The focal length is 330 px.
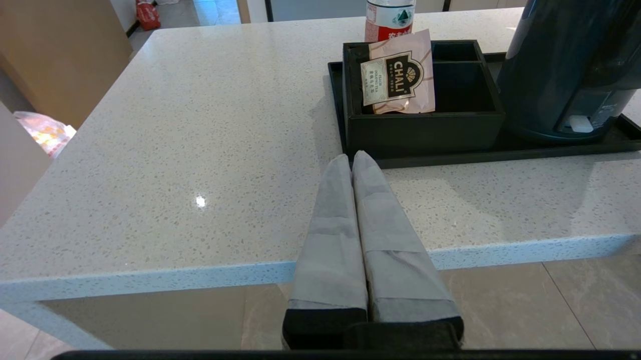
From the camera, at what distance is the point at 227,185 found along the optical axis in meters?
0.37

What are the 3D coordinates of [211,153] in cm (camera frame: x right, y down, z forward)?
(-13.9, -4.3, 40.7)

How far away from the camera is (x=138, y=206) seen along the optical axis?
0.35 meters

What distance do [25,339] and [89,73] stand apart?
1586 mm

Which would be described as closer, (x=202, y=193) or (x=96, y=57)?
(x=202, y=193)

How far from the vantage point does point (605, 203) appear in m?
0.34

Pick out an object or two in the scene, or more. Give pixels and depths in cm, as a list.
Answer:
- tray (450, 160): 37.2 cm
- sachet (398, 75): 35.6 cm

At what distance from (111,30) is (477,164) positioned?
2788 millimetres

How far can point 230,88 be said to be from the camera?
0.52 metres

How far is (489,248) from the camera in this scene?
308 mm

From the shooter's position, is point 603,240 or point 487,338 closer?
point 603,240

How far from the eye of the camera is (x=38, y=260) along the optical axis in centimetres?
31.1

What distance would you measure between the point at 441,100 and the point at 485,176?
0.365ft

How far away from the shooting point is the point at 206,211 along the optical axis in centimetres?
34.5

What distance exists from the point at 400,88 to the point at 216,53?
1.329 feet

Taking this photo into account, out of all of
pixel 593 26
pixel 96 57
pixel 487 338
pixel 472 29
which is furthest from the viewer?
pixel 96 57

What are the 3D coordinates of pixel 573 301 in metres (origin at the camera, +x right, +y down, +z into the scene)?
(0.856, 0.388, 1.121)

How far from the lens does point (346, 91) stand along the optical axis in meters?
0.36
